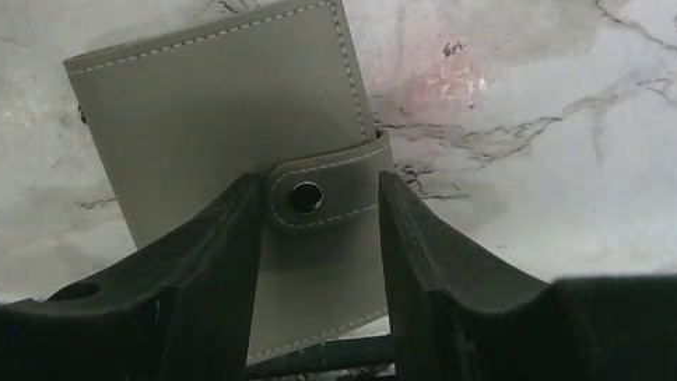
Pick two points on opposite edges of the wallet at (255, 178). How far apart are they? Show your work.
Real span ≈ 8.2 cm
Endpoints: (127, 223), (385, 134)
Apparent span = sqrt((385 - 127)^2 + (223 - 134)^2) = 273 px
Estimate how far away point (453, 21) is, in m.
0.173
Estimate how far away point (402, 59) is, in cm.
17.4
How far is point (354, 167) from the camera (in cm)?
15.6
